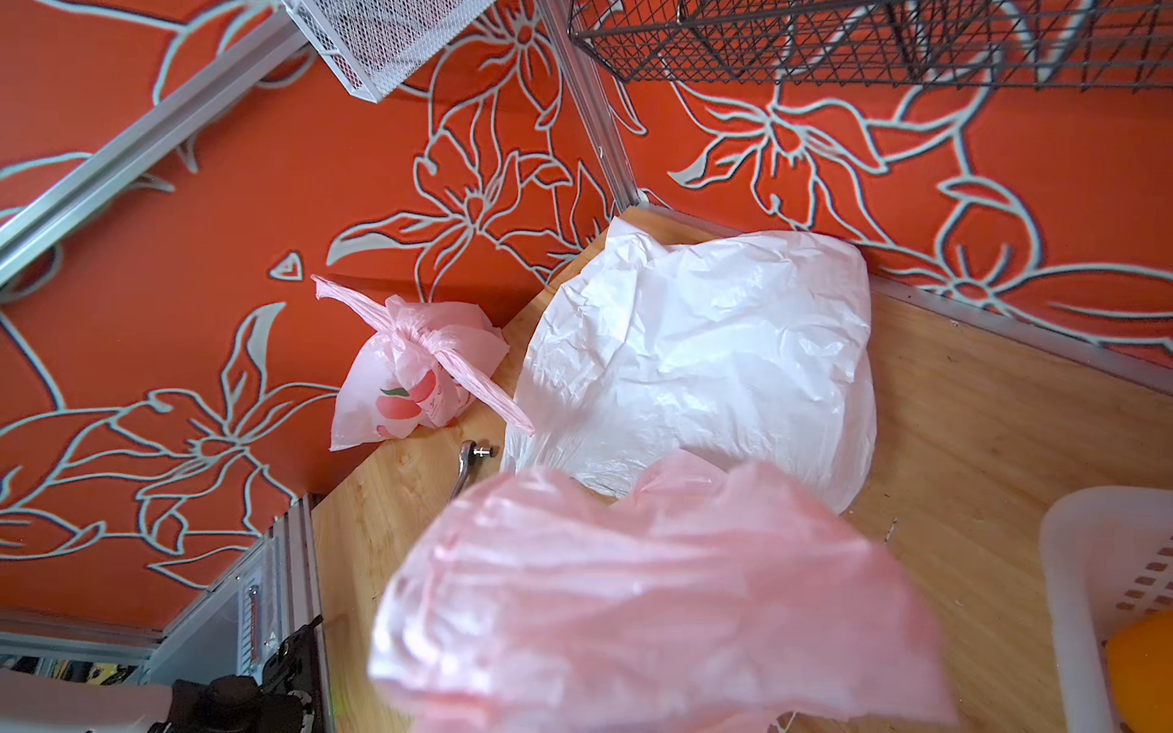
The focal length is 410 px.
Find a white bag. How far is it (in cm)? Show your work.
Location: (698, 347)
Endpoints: (527, 351), (870, 375)
Apparent size = sqrt((870 - 527)^2 + (375 - 351)^2) = 344 px
Physical size ≈ 35.5 cm
Depth = focal length * physical size / apparent size = 410 * 35.5 / 344 = 42.3 cm
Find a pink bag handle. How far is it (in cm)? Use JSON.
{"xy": [470, 377], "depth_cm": 46.3}
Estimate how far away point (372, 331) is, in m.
0.629
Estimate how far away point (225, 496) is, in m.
0.612
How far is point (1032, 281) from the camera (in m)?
0.352
